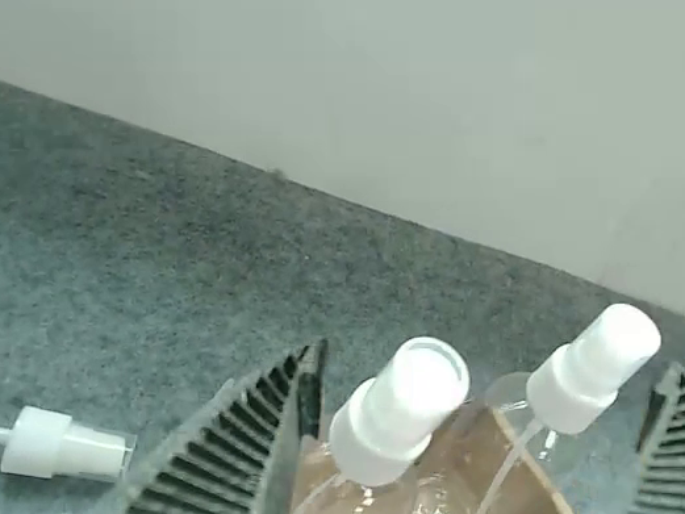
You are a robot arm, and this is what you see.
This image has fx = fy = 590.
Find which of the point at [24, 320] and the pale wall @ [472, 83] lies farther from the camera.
pale wall @ [472, 83]

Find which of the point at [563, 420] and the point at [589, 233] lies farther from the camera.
point at [589, 233]

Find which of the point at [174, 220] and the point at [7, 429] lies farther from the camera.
point at [174, 220]

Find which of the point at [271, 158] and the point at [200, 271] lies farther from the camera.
point at [271, 158]

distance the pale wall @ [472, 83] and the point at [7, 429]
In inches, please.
10.9

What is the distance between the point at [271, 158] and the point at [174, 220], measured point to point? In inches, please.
3.1

